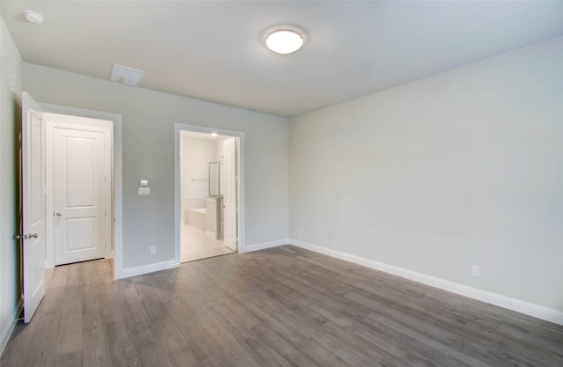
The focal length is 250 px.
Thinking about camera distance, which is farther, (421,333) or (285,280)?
(285,280)

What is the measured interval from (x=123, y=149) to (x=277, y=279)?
9.72ft

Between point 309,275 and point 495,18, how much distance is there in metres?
3.61

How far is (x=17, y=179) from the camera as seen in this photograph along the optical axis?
2.69 meters

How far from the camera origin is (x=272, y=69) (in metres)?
3.25

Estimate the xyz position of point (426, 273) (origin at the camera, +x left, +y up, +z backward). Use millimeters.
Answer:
(-2003, -1242, -3506)

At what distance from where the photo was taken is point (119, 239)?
3668mm

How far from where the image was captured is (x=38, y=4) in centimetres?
208

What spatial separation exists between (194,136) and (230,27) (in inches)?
256

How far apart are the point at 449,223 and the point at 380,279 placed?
3.98ft

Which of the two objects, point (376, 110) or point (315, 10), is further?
point (376, 110)

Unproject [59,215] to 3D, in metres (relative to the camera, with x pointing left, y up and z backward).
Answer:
(3.78, -0.54, -4.31)

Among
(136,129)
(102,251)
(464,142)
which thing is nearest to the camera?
(464,142)

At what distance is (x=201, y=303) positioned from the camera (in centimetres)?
299

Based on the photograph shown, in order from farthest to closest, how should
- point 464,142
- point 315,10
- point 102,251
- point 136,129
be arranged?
point 102,251
point 136,129
point 464,142
point 315,10

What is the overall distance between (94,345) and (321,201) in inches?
152

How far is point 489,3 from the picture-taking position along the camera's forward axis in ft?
6.74

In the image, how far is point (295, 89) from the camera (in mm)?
3938

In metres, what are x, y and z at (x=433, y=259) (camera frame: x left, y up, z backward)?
(-2.06, -1.03, -3.44)

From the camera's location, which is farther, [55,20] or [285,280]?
[285,280]

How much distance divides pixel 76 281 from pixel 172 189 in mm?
1809

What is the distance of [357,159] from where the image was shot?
4.39 m

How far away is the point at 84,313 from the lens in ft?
8.96
